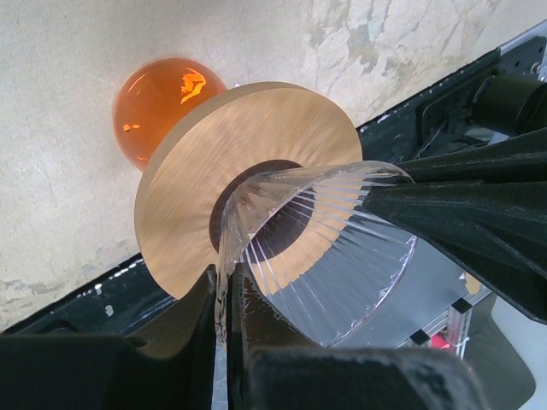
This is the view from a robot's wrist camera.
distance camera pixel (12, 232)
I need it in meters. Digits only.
0.254
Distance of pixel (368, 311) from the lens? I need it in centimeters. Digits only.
18.5
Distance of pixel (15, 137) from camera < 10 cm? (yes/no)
No
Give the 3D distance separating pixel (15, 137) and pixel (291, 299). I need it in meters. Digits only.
0.202
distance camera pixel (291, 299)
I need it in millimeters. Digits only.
193
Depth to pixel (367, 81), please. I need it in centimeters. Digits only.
36.2
